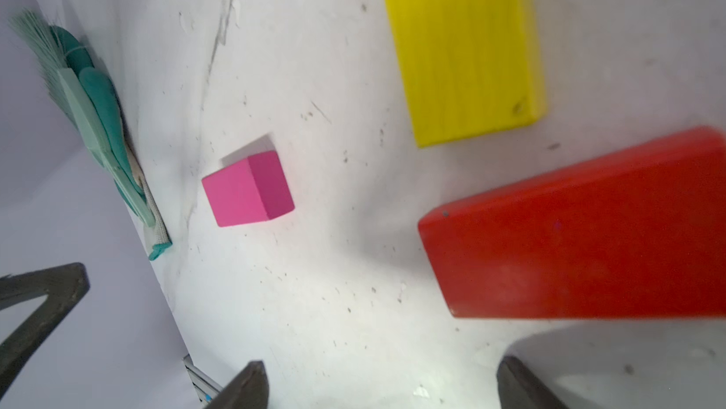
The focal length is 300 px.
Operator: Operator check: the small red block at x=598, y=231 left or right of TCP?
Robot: Right
